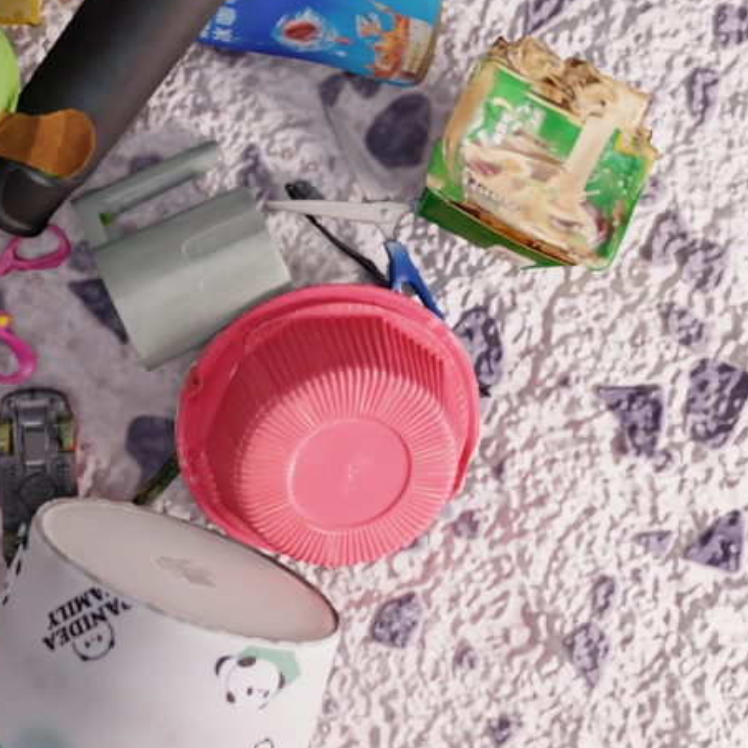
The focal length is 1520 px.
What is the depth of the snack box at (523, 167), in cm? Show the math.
Edges: (587, 61), (500, 251)
True span across the view: about 12.4 cm
Span in pixels = sqrt((587 - 500)^2 + (251 - 61)^2) = 209 px
Distance from the camera = focal length * true span / span in pixels = 1520 * 12.4 / 209 = 90.2 cm
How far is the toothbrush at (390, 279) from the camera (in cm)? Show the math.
Edges: (286, 183), (490, 386)
True span across the view: about 18.3 cm
Span in pixels = sqrt((490 - 286)^2 + (386 - 183)^2) = 288 px
Distance from the camera = focal length * true span / span in pixels = 1520 * 18.3 / 288 = 96.6 cm
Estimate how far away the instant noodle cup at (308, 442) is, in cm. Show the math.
Edges: (174, 426), (480, 425)
True span across the view: about 18.4 cm
Span in pixels = sqrt((480 - 174)^2 + (426 - 425)^2) = 306 px
Distance from the camera = focal length * true span / span in pixels = 1520 * 18.4 / 306 = 91.4 cm
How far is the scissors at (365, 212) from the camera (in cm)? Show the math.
Edges: (276, 202), (443, 320)
True span across the view: about 12.9 cm
Span in pixels = sqrt((443 - 276)^2 + (320 - 202)^2) = 204 px
Distance from the camera = focal length * true span / span in pixels = 1520 * 12.9 / 204 = 96.1 cm
